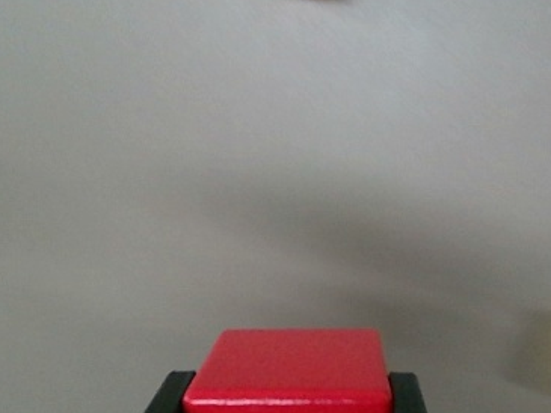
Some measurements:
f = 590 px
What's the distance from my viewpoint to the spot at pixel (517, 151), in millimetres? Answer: 346 millimetres
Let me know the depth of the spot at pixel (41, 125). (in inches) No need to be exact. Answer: 15 inches
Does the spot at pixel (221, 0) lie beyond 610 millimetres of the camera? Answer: no
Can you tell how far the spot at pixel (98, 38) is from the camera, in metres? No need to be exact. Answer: 0.37 metres
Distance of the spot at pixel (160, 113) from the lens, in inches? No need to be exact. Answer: 15 inches
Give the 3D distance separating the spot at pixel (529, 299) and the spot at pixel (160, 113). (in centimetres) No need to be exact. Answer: 26 centimetres
